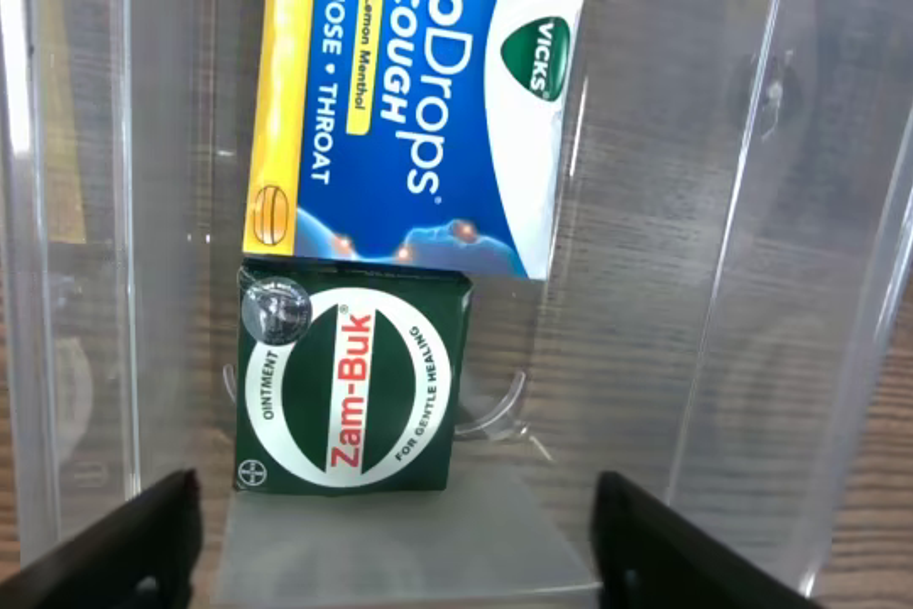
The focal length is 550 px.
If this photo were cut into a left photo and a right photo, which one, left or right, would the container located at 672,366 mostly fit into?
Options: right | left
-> right
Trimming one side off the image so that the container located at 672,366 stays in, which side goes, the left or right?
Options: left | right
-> left
